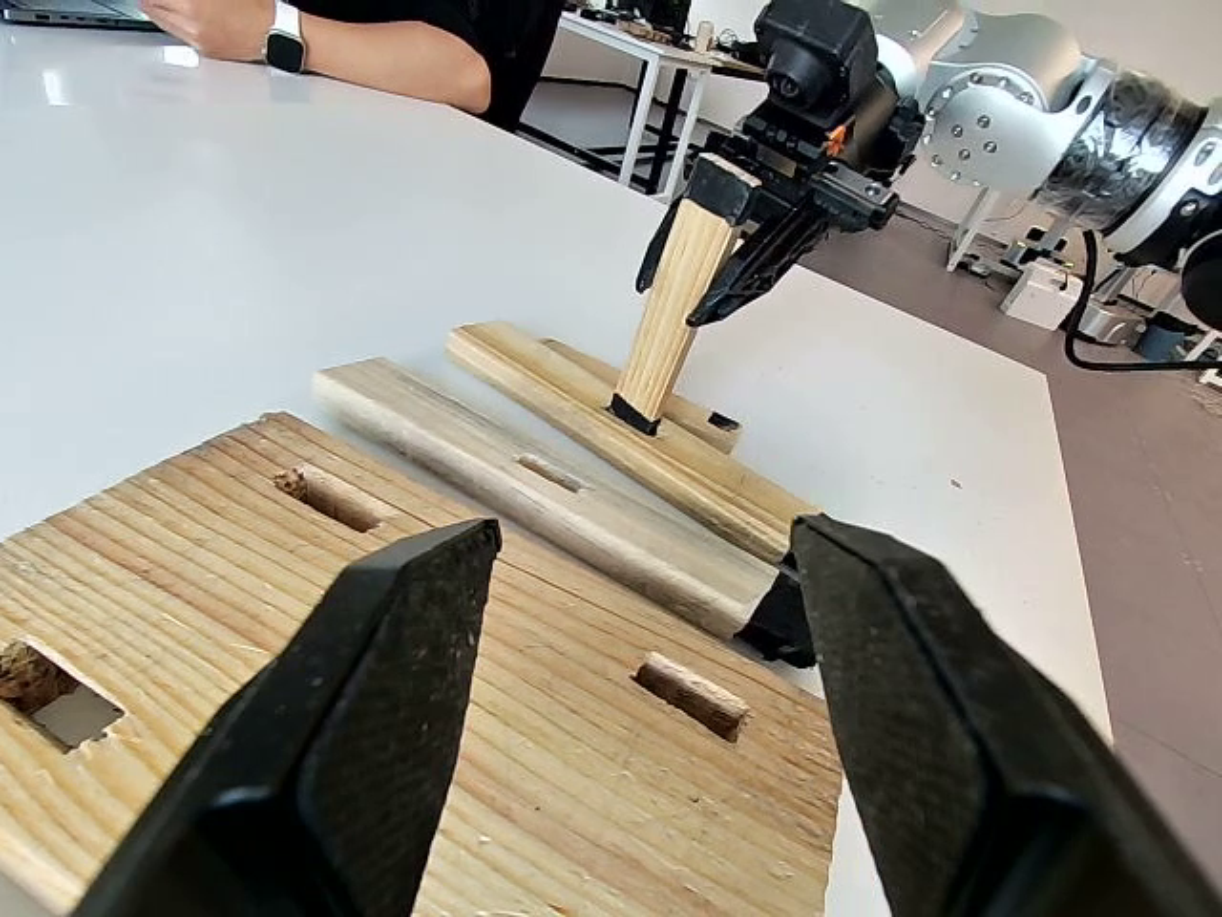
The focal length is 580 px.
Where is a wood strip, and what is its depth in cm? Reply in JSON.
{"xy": [676, 564], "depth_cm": 22.6}
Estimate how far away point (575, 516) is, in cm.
22.8
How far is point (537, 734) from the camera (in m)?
0.149
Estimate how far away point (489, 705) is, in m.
0.151
